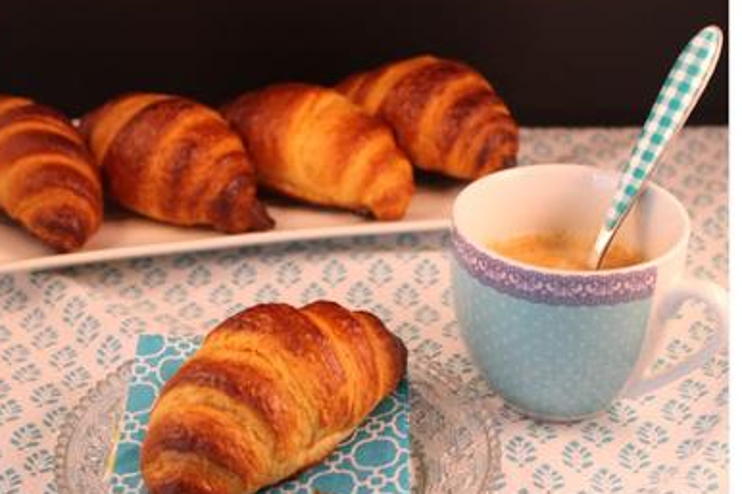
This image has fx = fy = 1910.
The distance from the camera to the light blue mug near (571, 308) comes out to 76 cm.
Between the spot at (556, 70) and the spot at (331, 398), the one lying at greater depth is the spot at (556, 70).
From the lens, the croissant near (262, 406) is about 73 cm away.
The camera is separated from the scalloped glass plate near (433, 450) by 78 cm.
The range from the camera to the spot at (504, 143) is 97 cm.
